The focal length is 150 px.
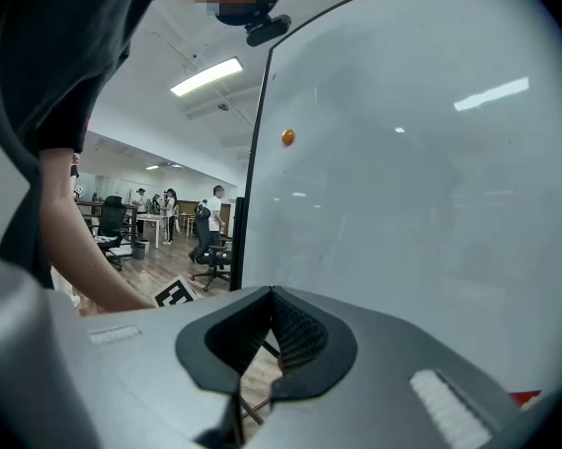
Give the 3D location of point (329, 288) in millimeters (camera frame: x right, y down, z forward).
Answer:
(70, 93, 206)

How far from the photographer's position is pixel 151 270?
2.022 metres

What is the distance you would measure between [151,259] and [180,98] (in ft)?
11.765

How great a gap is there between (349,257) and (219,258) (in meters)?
2.100

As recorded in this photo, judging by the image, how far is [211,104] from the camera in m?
2.477

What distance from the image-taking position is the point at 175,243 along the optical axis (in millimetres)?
3728

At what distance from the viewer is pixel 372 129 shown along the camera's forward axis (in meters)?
0.162

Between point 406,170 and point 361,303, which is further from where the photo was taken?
point 361,303

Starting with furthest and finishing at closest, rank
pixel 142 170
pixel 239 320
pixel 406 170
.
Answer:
pixel 142 170 > pixel 406 170 > pixel 239 320

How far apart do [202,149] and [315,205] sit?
448.0 centimetres

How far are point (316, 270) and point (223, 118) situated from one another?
4174 millimetres

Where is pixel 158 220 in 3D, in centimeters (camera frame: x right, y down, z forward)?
(-314.8, -4.8, 316.4)

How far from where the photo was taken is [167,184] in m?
4.018

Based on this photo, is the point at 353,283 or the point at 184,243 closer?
the point at 353,283

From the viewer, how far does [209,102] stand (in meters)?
2.430

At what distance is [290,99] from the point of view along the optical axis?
0.872 feet

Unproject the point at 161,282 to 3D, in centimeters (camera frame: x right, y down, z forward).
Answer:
(-175.9, 90.9, 179.0)

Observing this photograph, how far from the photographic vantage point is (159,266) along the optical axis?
2.227 meters

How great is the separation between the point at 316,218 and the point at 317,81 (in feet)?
0.896

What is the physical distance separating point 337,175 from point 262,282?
25.2 centimetres

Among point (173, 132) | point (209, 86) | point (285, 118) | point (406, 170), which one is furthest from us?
point (173, 132)

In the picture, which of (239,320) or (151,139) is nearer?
(239,320)

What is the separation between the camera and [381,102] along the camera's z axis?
0.148 meters
